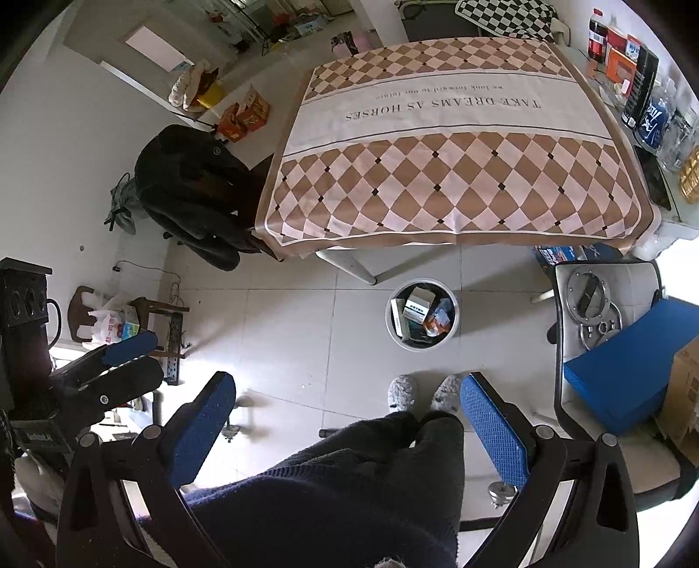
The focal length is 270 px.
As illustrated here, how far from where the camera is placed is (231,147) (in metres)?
2.115

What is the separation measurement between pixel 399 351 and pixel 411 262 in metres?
0.373

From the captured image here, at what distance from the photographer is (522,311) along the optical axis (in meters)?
0.874

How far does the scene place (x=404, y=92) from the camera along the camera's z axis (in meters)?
0.486

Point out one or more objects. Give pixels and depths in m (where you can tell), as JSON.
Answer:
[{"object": "orange wrapper", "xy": [437, 321], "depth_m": 0.746}, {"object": "dark coat", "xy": [188, 192], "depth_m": 0.874}, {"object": "round grey trash bin", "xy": [388, 321]}, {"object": "white box", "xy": [418, 304], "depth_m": 0.757}]

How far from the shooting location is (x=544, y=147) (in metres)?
0.363

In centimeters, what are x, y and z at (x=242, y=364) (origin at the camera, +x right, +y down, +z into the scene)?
(-57.8, 36.9, 138.0)

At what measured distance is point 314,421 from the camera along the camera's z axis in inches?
44.57

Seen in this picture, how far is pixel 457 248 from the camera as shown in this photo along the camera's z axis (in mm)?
1029

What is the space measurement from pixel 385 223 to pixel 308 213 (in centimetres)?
15.5

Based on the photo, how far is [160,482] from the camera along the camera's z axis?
0.054 metres

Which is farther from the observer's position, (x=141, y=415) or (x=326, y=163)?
(x=141, y=415)

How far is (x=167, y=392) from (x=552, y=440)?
2.306 meters

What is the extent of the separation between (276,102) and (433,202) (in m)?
2.492

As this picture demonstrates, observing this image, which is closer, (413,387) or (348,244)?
(348,244)

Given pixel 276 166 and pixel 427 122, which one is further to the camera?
pixel 276 166

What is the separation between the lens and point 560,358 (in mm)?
516

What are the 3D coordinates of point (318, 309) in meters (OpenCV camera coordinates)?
(-0.130, 0.057, 1.237)
